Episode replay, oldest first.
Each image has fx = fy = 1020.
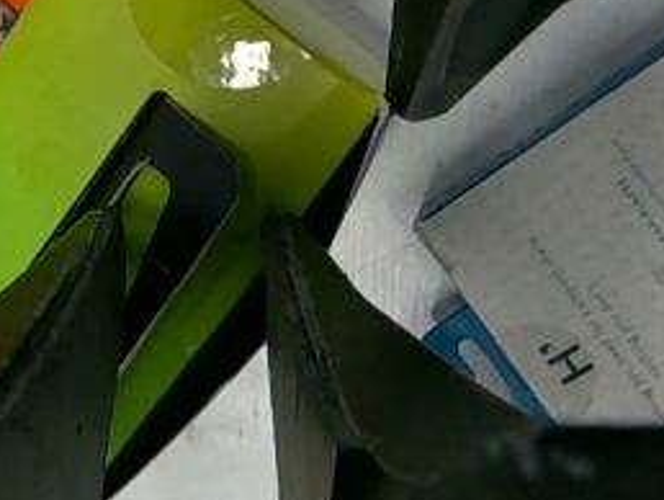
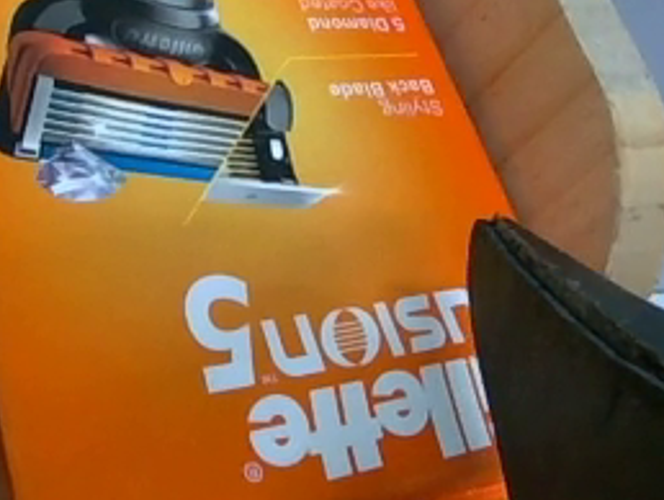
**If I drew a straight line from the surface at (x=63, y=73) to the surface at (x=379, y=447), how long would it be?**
around 3 inches

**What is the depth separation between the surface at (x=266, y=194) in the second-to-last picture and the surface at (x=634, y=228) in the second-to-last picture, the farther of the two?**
around 5 inches

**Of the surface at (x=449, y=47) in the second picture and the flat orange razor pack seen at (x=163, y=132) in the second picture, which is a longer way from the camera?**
the surface at (x=449, y=47) in the second picture

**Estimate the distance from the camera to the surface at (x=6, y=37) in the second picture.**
around 6 inches

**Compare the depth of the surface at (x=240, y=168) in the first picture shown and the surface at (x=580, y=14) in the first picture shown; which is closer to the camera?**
the surface at (x=240, y=168) in the first picture shown

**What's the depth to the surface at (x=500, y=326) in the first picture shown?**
around 12 inches

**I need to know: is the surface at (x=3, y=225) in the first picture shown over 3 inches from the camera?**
yes

